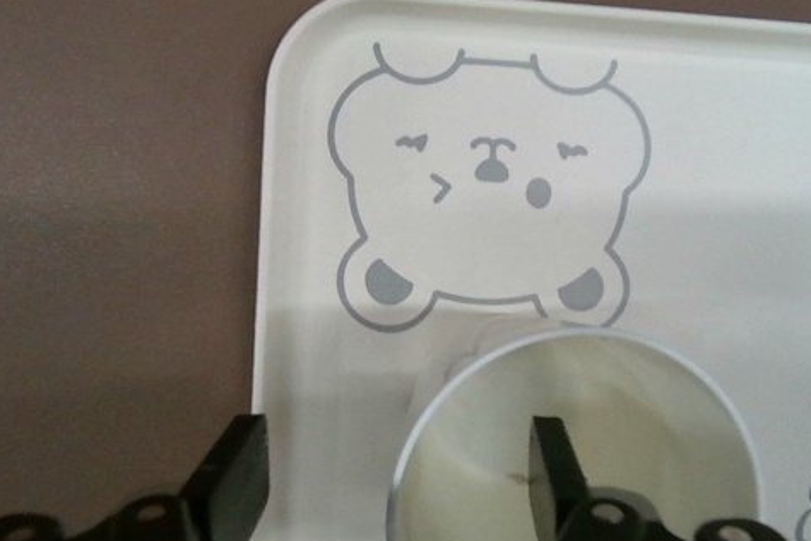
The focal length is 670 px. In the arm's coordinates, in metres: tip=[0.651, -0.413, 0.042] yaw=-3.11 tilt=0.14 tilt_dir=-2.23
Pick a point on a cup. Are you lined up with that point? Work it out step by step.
Cup: at (656, 432)
Spot straight below the gripper: (396, 469)
Error right in the image ≈ 0.068 m
Error up in the image ≈ 0.004 m
Image right, in the arm's axes = (cos(yaw), sin(yaw)) = (cos(-3.11), sin(-3.11)) = (-1.000, -0.032)
Image up, in the arm's axes = (-sin(yaw), cos(yaw)) = (0.032, -1.000)
Move = error right · image right + error up · image up = 0.068 · (-1.000, -0.032) + 0.004 · (0.032, -1.000) = (-0.068, -0.006) m
Target = tip + move = (0.651, -0.413) + (-0.068, -0.006) = (0.583, -0.419) m
Length of the move = √((-0.068)² + (-0.006)²) = 0.068 m
Lined up (within 0.02 m)? 0.068 ≥ 0.02, so no
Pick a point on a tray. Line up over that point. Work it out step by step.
Tray: at (743, 192)
Spot straight below the gripper: (396, 469)
Error right in the image ≈ 0.117 m
Error up in the image ≈ 0.070 m
Image right, in the arm's axes = (cos(yaw), sin(yaw)) = (cos(-3.11), sin(-3.11)) = (-1.000, -0.032)
Image up, in the arm's axes = (-sin(yaw), cos(yaw)) = (0.032, -1.000)
Move = error right · image right + error up · image up = 0.117 · (-1.000, -0.032) + 0.070 · (0.032, -1.000) = (-0.115, -0.074) m
Target = tip + move = (0.651, -0.413) + (-0.115, -0.074) = (0.536, -0.487) m
Length of the move = √((-0.115)² + (-0.074)²) = 0.137 m
Lined up before the move (within 0.02 m)? 0.137 ≥ 0.02, so no
